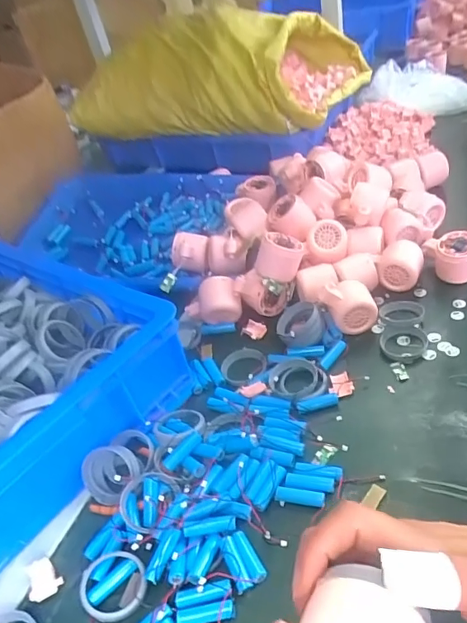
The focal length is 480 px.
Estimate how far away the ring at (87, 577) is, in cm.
44.1
